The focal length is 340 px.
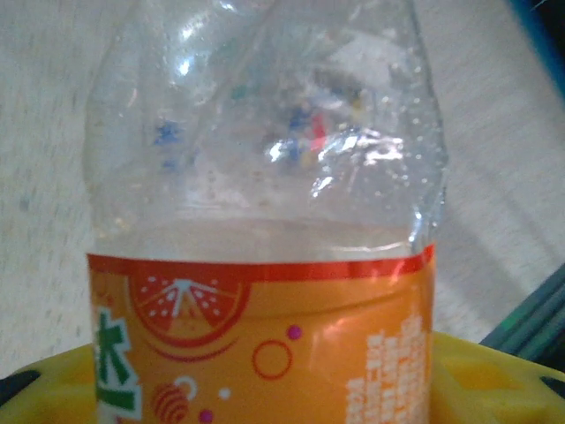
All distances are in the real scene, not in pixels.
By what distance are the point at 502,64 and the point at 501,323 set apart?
33.8cm

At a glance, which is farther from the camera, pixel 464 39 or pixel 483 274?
pixel 464 39

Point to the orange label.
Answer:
(265, 336)

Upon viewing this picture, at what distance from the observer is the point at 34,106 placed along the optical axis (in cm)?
24.5

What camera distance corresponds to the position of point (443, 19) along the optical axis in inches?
17.03

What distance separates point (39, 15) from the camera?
10.24 inches

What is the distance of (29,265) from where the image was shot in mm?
222

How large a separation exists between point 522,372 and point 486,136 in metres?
0.42

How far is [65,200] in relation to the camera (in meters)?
0.24

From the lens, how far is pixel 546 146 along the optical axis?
1.470 ft

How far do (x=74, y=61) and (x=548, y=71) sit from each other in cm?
59.6

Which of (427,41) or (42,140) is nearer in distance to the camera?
(42,140)

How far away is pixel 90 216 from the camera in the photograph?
24.1 centimetres

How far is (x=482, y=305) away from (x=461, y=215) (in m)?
0.09

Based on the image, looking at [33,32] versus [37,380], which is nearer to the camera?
[37,380]

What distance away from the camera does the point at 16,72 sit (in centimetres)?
24.5

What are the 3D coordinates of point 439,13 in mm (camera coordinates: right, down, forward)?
(200, -252, 433)

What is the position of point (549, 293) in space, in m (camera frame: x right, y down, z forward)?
(0.299, 0.092, 0.381)
